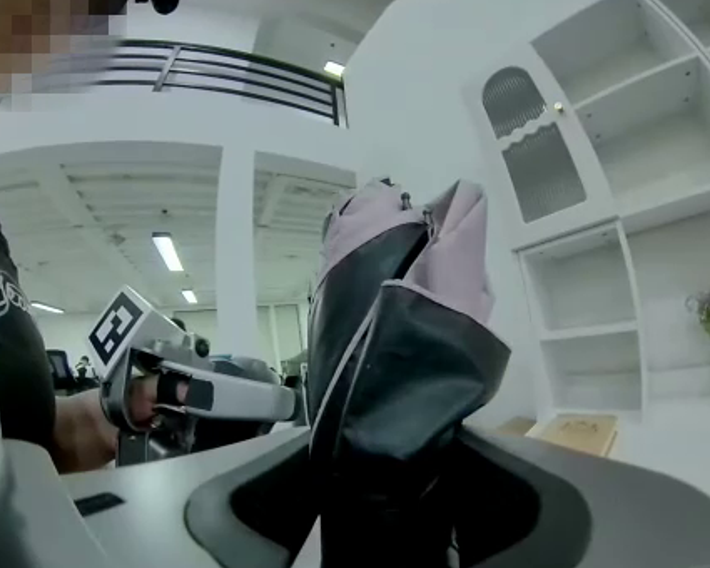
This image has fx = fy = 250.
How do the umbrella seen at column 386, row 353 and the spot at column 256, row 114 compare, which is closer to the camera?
umbrella seen at column 386, row 353
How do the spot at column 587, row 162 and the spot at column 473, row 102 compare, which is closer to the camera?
spot at column 587, row 162
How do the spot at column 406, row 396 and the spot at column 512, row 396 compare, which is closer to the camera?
spot at column 406, row 396
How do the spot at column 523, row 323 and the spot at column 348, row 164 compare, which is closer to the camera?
spot at column 523, row 323
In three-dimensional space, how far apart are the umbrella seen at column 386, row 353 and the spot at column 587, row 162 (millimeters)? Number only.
766
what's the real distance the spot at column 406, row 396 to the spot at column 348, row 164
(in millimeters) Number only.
2177
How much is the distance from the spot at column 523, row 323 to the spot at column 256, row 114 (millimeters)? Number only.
2223
